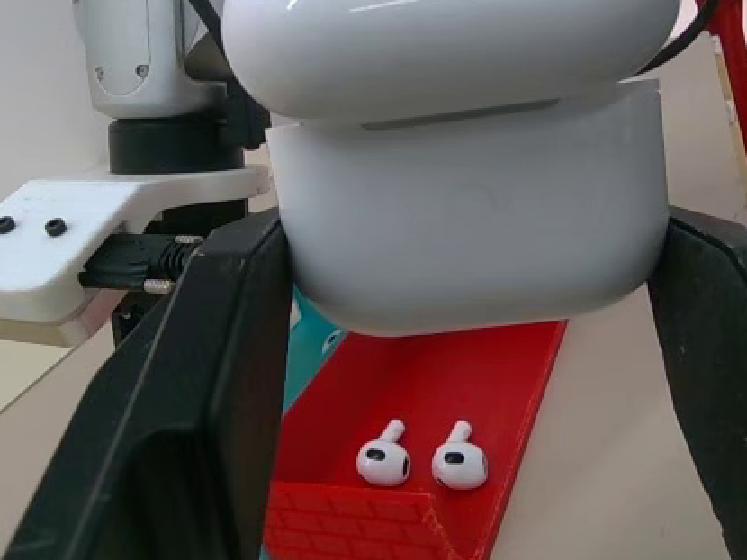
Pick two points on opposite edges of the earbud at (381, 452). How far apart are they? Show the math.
Real size ~ 1.6 cm
Edge pixels: (359, 452), (405, 452)
Size in the image = 405 - 359 = 46 px
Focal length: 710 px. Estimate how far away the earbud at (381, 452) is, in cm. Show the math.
Distance = focal length * real size / size in the image = 710 * 1.6 / 46 = 24.7 cm
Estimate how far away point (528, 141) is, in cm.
8.3
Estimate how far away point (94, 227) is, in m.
0.185
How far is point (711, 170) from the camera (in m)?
0.396
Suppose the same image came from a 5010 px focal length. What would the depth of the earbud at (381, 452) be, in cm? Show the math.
Distance = focal length * real size / size in the image = 5010 * 1.6 / 46 = 174.3 cm
